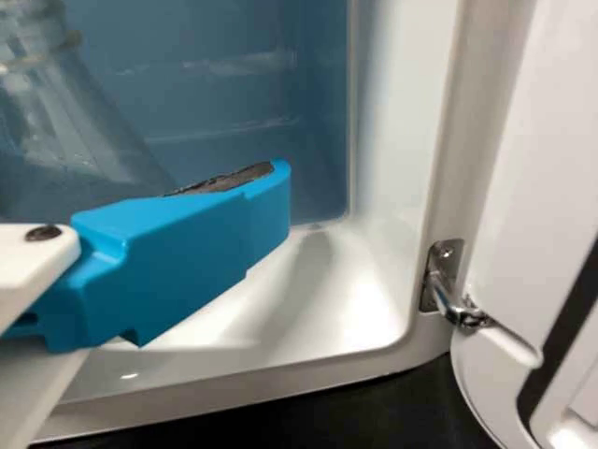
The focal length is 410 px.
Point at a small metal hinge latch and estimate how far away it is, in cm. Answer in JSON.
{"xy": [439, 296], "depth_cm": 14.1}
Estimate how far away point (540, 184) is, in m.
0.10
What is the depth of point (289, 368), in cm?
16.5
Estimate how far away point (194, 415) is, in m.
0.17
